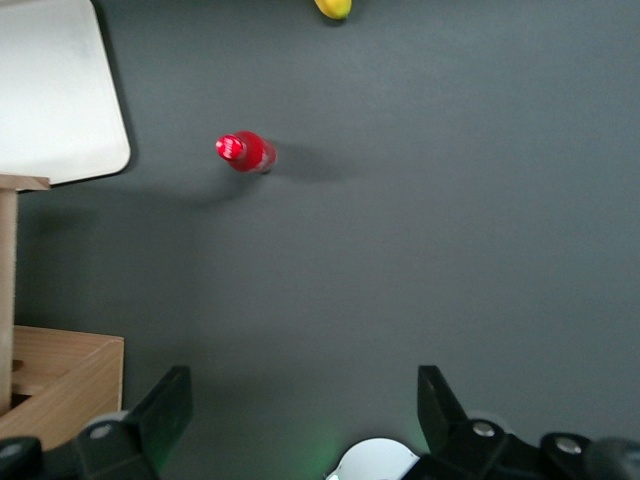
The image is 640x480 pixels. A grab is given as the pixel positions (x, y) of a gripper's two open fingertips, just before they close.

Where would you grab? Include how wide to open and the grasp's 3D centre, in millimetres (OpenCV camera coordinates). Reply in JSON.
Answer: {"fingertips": [[212, 170], [261, 136]], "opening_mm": 73, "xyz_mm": [-106, -106, 469]}

